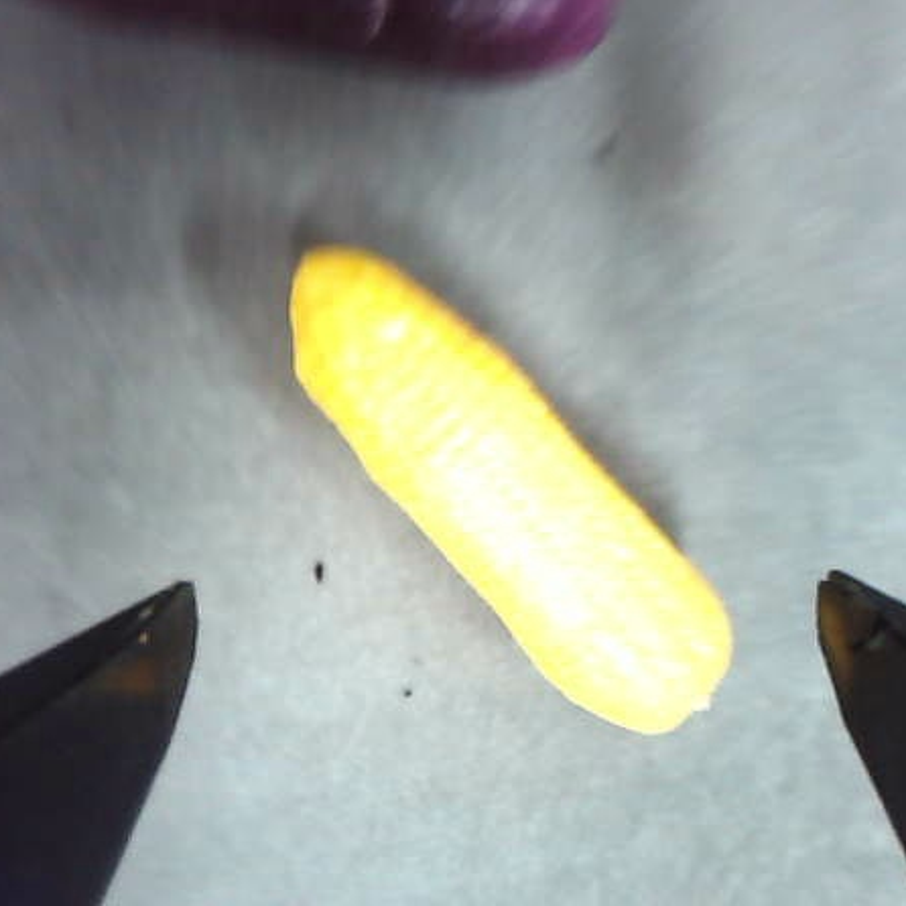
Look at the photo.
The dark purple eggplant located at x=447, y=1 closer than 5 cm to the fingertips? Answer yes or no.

No

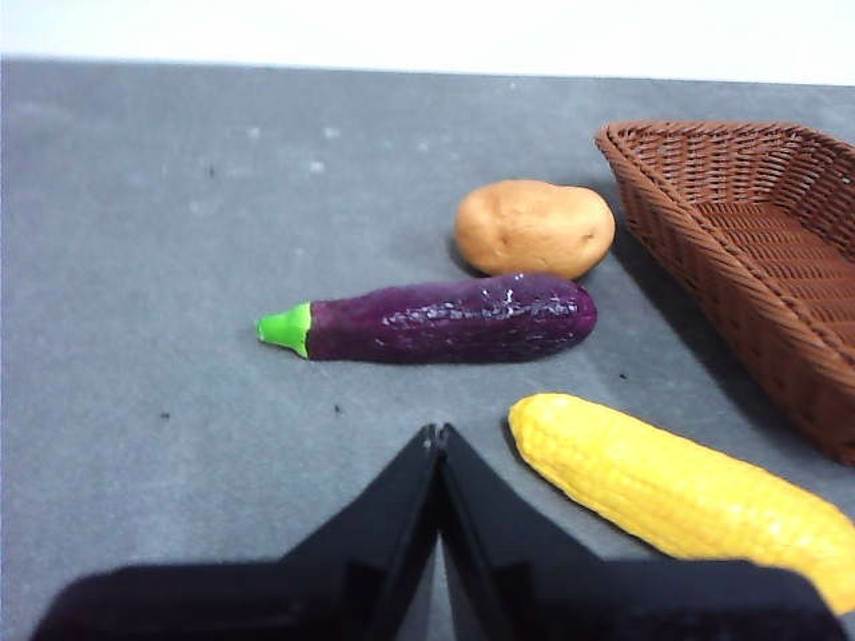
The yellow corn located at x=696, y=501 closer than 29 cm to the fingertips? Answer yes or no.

Yes

